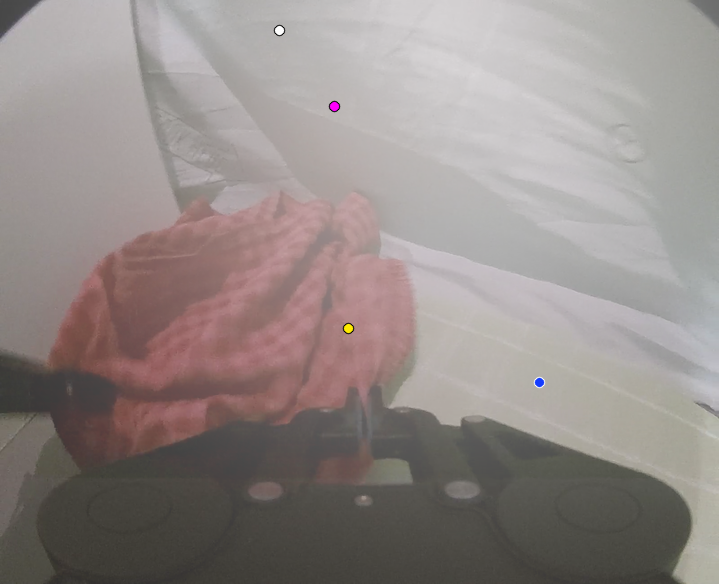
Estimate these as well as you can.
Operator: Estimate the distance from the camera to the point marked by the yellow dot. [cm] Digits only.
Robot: 18.5
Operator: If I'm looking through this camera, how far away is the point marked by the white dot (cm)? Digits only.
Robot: 18.2
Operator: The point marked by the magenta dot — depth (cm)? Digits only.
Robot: 21.5
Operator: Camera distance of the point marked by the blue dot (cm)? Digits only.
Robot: 19.6
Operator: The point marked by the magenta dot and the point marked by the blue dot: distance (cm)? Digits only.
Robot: 24.2
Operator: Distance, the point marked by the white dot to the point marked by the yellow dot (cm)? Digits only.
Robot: 23.1
